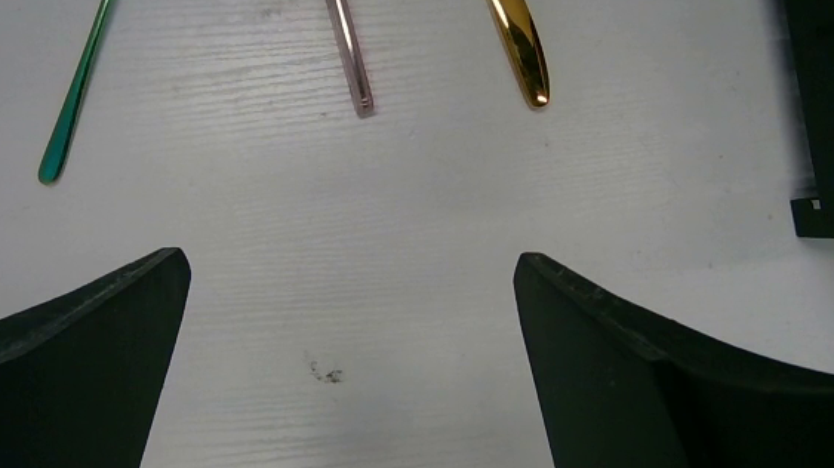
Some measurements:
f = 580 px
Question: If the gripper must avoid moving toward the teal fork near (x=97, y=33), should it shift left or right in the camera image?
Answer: right

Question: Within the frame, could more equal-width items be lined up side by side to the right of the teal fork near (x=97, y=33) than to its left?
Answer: yes

